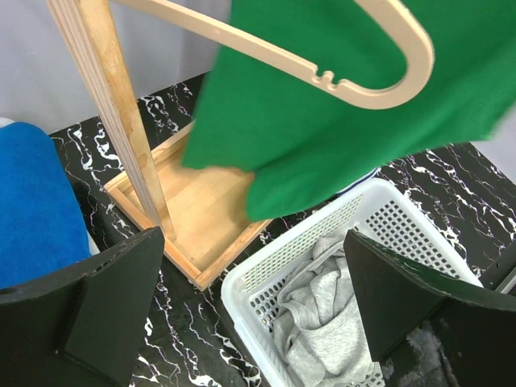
Q1. Tell me whether the jaws would still fall short of the blue towel at column 43, row 237 once pushed 0.07 metres along their axis.
A1. yes

Q2. Left of the end effector or right of it, where's the blue towel at column 43, row 237?
A2. left

